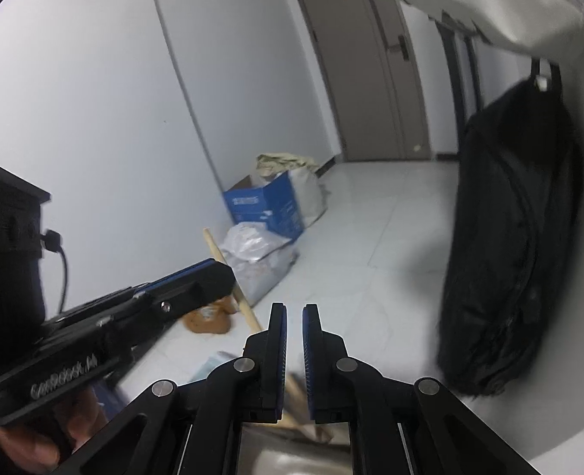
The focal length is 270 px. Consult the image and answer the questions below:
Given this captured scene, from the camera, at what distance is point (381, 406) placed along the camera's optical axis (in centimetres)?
6.1

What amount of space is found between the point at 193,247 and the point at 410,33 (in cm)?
212.7

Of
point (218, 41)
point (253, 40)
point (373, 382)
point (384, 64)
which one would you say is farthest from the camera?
point (384, 64)

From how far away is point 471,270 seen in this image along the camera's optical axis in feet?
0.775

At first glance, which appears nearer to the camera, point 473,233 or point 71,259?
point 473,233

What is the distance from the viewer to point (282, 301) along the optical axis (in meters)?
1.099

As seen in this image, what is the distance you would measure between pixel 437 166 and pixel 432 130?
12.22 inches

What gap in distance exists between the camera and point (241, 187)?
1453 mm

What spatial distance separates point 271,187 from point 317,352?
121.1cm

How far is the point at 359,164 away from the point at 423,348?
1.886 metres

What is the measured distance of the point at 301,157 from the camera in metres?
1.444

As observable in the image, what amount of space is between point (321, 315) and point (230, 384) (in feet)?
3.119

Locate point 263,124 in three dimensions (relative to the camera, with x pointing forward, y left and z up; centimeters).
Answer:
(159.8, 18.2, 72.4)

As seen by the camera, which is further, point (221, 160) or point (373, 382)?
point (221, 160)

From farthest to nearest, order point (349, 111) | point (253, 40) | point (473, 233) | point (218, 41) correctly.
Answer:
point (349, 111), point (253, 40), point (218, 41), point (473, 233)

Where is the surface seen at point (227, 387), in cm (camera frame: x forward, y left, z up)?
(6.8, 1.9, -4.4)

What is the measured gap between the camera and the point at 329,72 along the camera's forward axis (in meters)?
1.992

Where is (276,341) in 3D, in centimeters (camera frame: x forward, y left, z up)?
(9.2, 0.6, -3.8)

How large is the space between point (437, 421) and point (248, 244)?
1.219 metres

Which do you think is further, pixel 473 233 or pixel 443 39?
pixel 443 39

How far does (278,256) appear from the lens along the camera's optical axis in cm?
122.1

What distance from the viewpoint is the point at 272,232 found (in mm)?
1314

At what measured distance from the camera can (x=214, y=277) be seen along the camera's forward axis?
12.7cm
